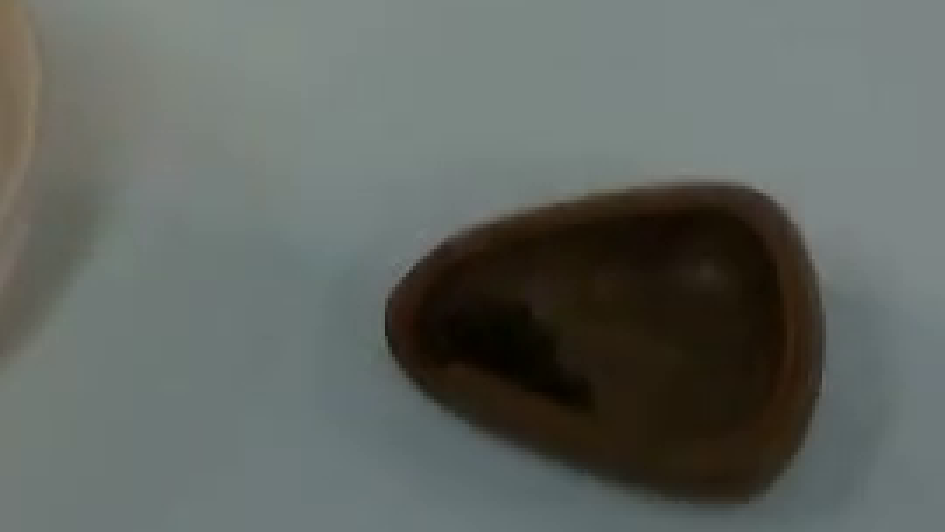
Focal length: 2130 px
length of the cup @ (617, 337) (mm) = 93
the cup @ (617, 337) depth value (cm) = 48
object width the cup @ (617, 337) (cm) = 7
